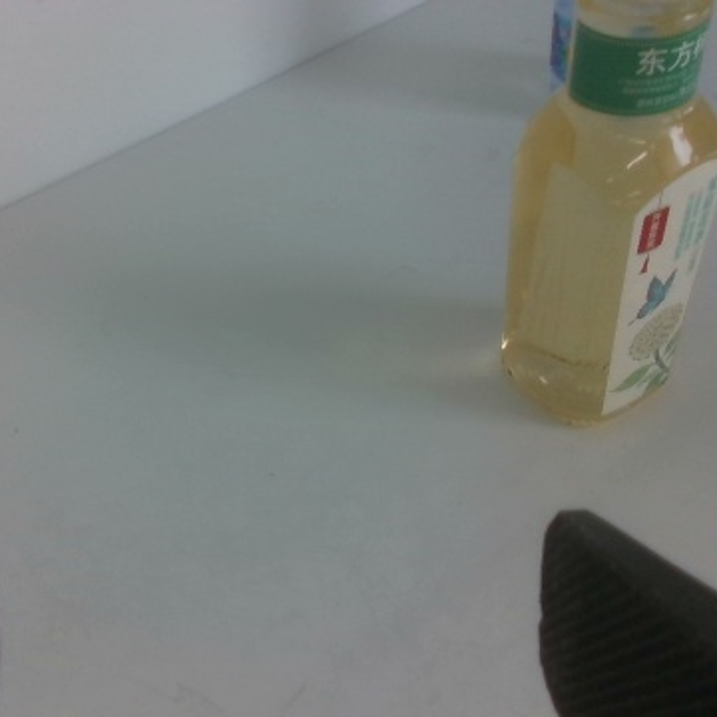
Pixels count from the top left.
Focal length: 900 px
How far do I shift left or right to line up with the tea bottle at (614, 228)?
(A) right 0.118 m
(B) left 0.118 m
(A)
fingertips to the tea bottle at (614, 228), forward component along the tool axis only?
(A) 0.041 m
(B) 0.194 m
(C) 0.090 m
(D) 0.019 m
(B)
